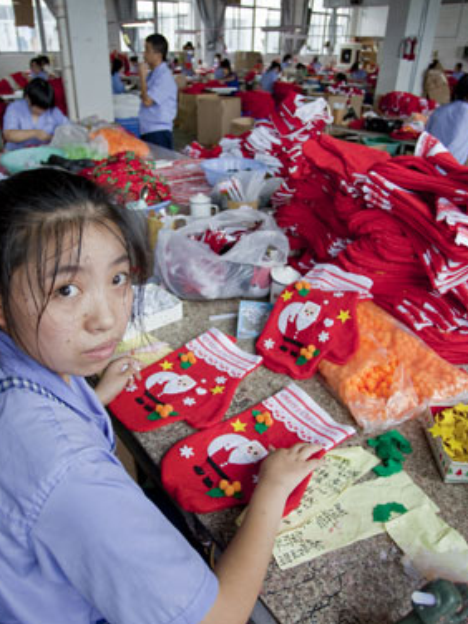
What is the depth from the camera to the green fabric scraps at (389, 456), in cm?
111.0
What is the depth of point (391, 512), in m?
0.964
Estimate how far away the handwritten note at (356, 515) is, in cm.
95.4
